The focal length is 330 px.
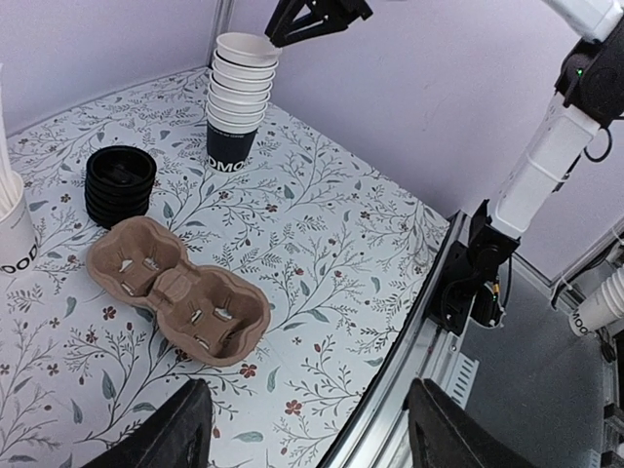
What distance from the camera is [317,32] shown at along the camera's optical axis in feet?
1.004

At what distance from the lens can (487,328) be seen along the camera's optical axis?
470 millimetres

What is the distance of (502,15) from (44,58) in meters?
0.822

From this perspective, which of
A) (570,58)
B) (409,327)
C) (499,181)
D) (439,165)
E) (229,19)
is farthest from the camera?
(229,19)

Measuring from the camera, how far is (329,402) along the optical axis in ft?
1.094

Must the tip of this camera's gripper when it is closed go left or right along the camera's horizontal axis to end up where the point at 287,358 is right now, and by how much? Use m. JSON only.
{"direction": "left", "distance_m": 0.025}

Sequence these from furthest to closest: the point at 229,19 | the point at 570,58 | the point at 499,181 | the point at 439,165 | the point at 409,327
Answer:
the point at 229,19 > the point at 439,165 > the point at 499,181 > the point at 409,327 > the point at 570,58

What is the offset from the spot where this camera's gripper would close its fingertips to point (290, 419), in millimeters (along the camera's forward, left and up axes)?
(215, 20, -147)

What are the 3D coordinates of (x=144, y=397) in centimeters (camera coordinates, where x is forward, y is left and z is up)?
(27.5, 16.4, -16.8)

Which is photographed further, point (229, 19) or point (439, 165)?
point (229, 19)

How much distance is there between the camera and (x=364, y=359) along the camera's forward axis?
0.382 metres

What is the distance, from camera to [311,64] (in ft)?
2.248

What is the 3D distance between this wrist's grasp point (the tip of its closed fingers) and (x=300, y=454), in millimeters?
261

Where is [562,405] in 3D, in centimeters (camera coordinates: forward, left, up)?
(40.4, -43.9, -30.5)

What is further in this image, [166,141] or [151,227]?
[166,141]

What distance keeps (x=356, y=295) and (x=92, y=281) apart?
339 mm

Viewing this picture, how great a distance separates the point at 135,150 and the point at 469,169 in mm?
601

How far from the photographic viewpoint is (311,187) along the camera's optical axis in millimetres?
563

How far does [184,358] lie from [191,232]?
0.568 feet

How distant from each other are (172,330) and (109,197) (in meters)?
0.171

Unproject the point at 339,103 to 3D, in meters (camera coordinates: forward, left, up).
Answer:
(0.700, -0.068, 0.278)

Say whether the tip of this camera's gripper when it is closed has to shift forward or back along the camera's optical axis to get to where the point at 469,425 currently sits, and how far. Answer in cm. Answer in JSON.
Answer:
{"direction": "back", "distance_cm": 3.1}

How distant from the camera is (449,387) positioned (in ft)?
1.255

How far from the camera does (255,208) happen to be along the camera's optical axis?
0.492 meters

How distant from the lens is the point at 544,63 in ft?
1.422

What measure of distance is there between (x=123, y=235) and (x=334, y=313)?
0.911ft
